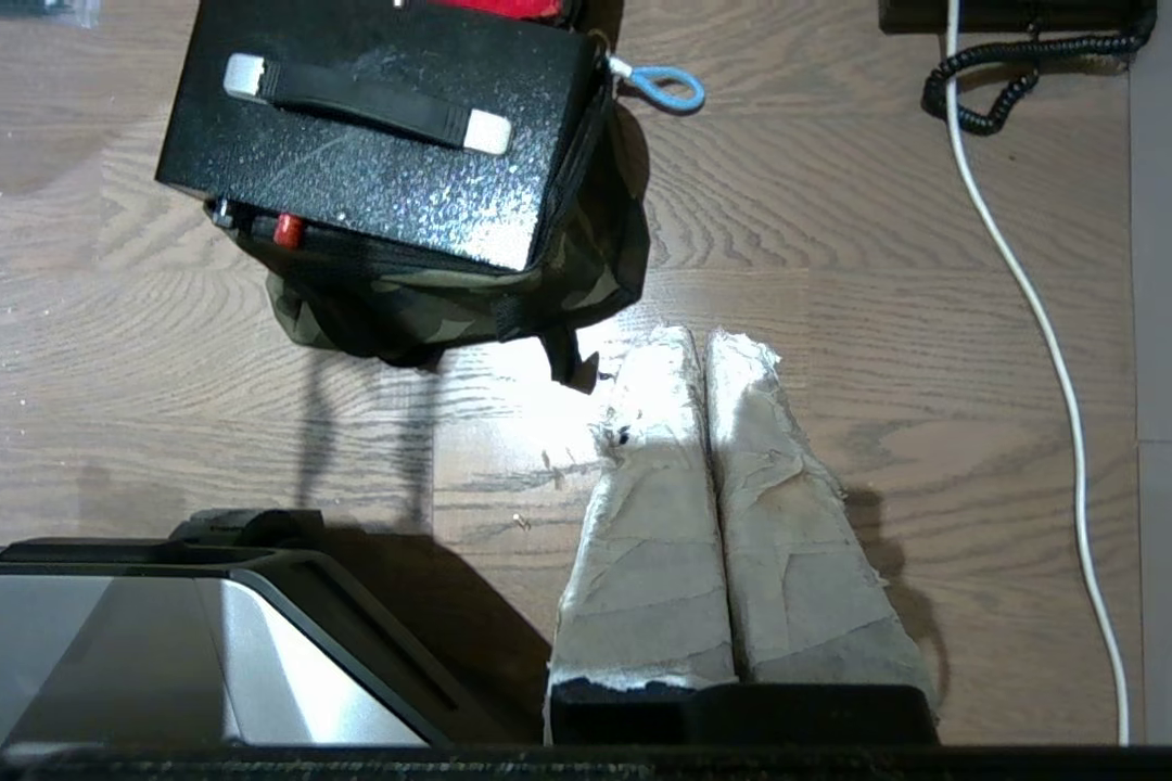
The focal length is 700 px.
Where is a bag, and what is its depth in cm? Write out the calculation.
Position in the image: (391, 142)
Edges: (165, 137), (646, 227)
Span in the image = sqrt((646 - 165)^2 + (227 - 137)^2) = 489 px
Real span: about 35.4 cm
Distance = focal length * real span / span in the image = 700 * 35.4 / 489 = 50.7 cm
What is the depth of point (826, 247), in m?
0.601
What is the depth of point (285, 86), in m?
0.457
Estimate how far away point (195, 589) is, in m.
0.335
